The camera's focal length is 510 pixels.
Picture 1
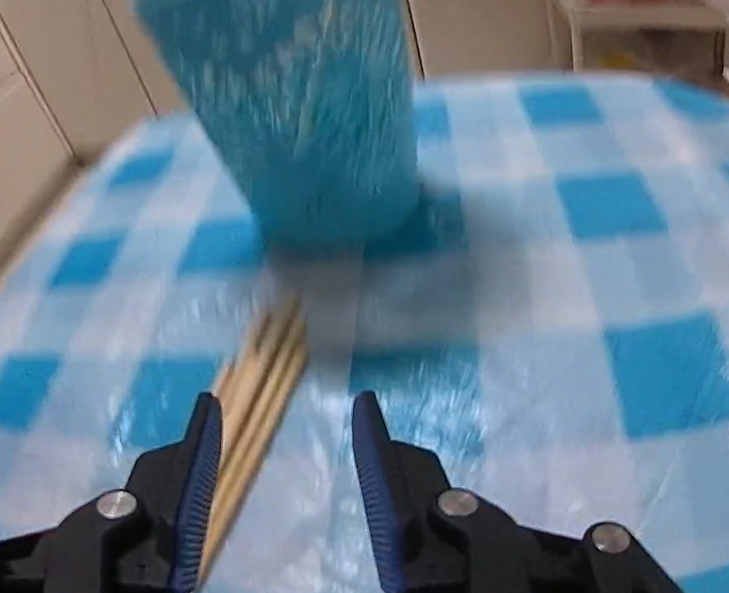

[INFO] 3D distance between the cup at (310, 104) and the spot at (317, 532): 173 mm
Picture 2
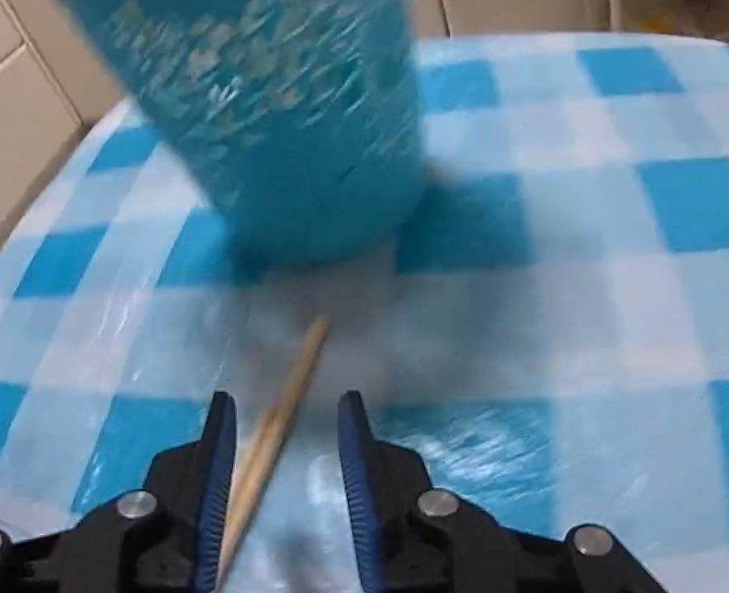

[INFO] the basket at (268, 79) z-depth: 141 mm
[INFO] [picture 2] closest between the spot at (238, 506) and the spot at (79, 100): the spot at (238, 506)
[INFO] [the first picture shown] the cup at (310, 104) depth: 207 mm
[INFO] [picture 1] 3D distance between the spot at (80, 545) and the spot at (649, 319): 226 mm
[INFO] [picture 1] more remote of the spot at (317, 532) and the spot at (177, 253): the spot at (177, 253)
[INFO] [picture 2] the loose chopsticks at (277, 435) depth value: 168 mm
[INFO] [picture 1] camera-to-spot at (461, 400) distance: 204 mm
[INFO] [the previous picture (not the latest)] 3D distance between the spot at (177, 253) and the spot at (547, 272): 220 mm
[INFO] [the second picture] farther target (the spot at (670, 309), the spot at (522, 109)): the spot at (522, 109)
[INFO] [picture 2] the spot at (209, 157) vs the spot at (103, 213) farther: the spot at (103, 213)
